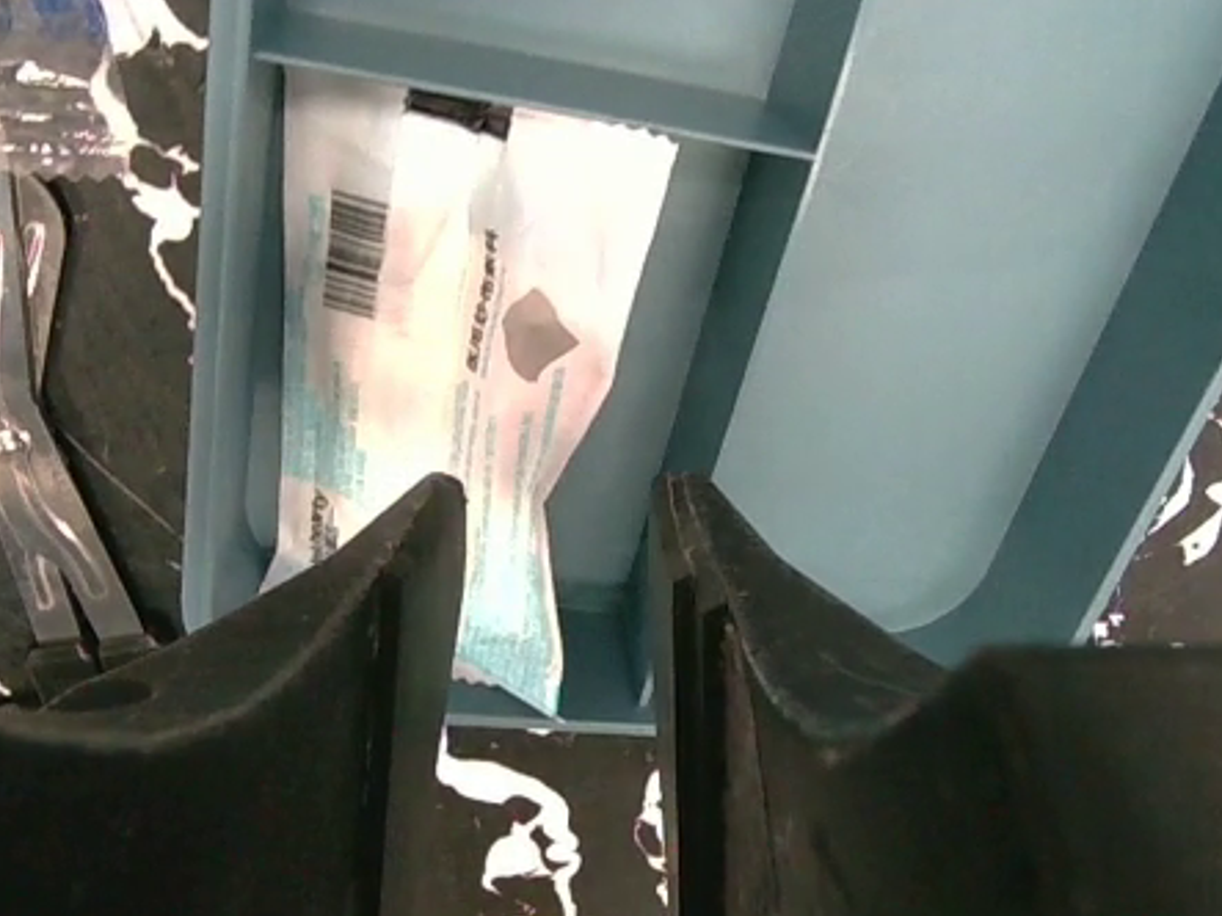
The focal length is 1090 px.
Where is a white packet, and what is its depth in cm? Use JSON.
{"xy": [453, 362], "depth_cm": 17.0}
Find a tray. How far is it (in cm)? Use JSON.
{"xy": [1027, 197], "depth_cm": 18.1}
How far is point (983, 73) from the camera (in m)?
0.17
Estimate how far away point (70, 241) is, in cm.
16.4
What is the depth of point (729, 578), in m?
0.10
